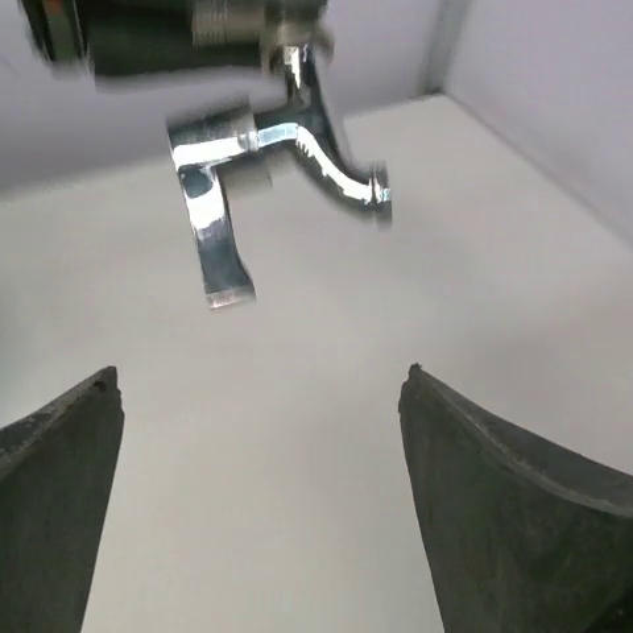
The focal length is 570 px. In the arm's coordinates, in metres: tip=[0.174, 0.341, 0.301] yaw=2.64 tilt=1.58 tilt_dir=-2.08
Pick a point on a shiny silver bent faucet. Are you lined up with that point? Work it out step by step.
Shiny silver bent faucet: at (223, 141)
Spot straight below the gripper: (258, 621)
Offset right in the image ≈ -0.012 m
Offset up in the image ≈ 0.079 m
Image right, in the arm's axes = (cos(yaw), sin(yaw)) = (cos(2.64), sin(2.64)) = (-0.877, 0.481)
Image up, in the arm's axes = (-sin(yaw), cos(yaw)) = (-0.481, -0.877)
Move = offset right × image right + offset up × image up = -0.012 × (-0.877, 0.481) + 0.079 × (-0.481, -0.877) = (-0.027, -0.075) m
New position = tip + move = (0.174, 0.341) + (-0.027, -0.075) = (0.147, 0.266) m
Length of the move = √((-0.027)² + (-0.075)²) = 0.080 m
Lined up (within 0.02 m)? 0.080 ≥ 0.02, so no
